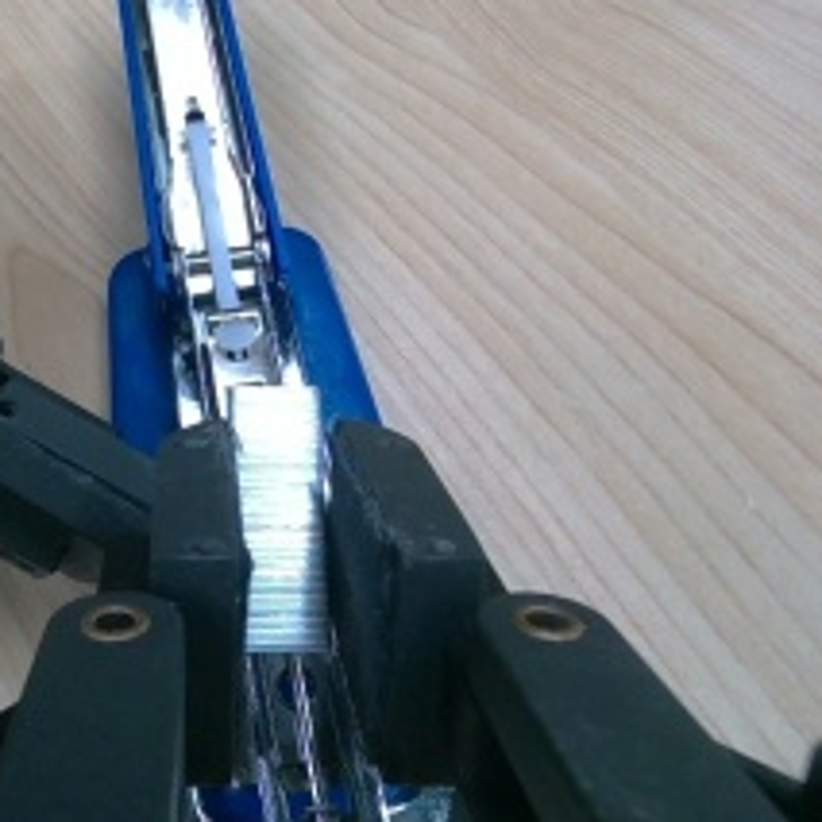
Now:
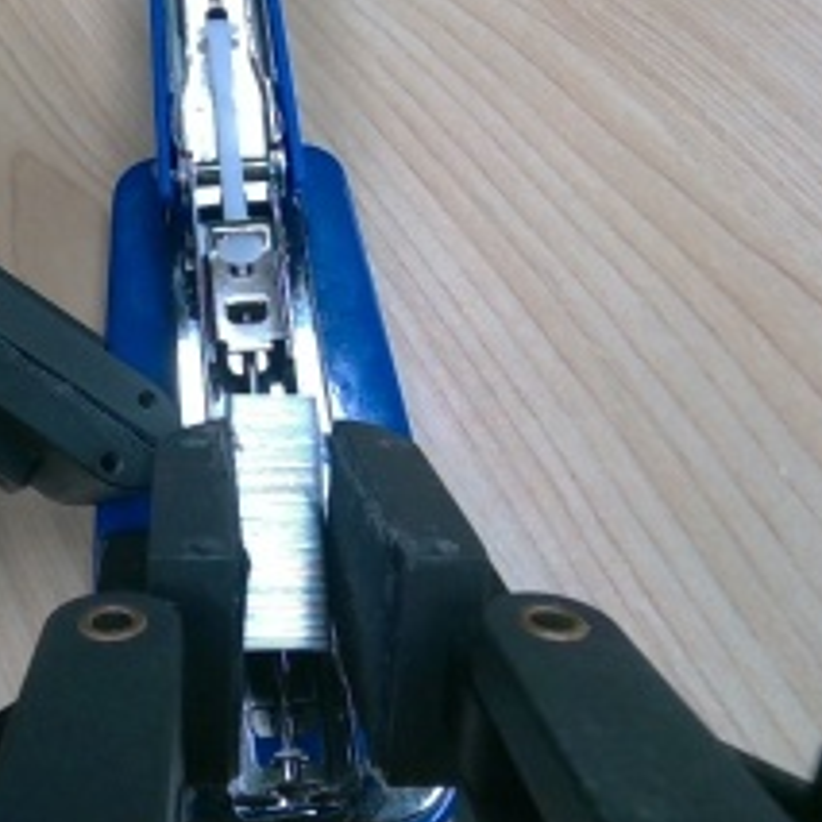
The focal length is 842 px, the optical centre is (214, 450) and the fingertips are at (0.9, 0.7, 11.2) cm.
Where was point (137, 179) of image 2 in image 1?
[130, 269]
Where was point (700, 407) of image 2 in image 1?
[669, 447]
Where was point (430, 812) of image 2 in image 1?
out of view
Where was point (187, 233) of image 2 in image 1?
[182, 319]
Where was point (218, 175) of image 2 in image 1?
[208, 266]
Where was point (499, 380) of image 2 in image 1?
[482, 434]
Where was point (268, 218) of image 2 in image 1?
[257, 302]
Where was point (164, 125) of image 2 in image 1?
[154, 222]
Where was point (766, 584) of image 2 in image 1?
[745, 610]
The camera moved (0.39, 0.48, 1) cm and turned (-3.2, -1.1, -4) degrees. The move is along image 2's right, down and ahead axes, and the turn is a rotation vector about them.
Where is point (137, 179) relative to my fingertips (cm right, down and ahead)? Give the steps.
Same point in image 1: (130, 269)
Lens distortion: small
With the camera's turn undone = (130, 269) rotated by (3.2, 1.1, 4) degrees = (160, 215)
Parallax in y = 215 - 179 = 36 px
Pixels from centre = 215 - 450 = -235 px
Depth = (focal length × move down - pixels from centre × move ahead) / parallax = (842 × 0.48 - (-235) × 1) / 36 = (404.16 - (-235)) / 36 = 639.16 / 36 = 17.8 cm
Right of the camera = (x - centre x) × depth / focal length = (137 - 214) × 17.8 / 842 = -1.6 cm
Down from the camera = (y - centre y) × depth / focal length = (179 - 450) × 17.8 / 842 = -5.7 cm
From the fingertips = (right, down, depth) - fingertips = (-1.6, -5.7, 17.8) - (0.9, 0.7, 11.2) = (-2.5, -6.4, 6.6) cm
Would closing now pinch that exact spot? no
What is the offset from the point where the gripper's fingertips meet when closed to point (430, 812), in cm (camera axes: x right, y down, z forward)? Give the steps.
Same point in image 1: out of view, so can't triangulate
Depth ≈ 11.6 cm
Right of the camera = (x - centre x) × depth / focal length = (430 - 214) × 11.6 / 842 = 3.0 cm
Down from the camera = (y - centre y) × depth / focal length = (812 - 450) × 11.6 / 842 = 5.0 cm
From the fingertips = (right, down, depth) - fingertips = (3.0, 5.0, 11.6) - (0.9, 0.7, 11.2) = (2.1, 4.3, 0.4) cm
Would closing now pinch that exact spot? no
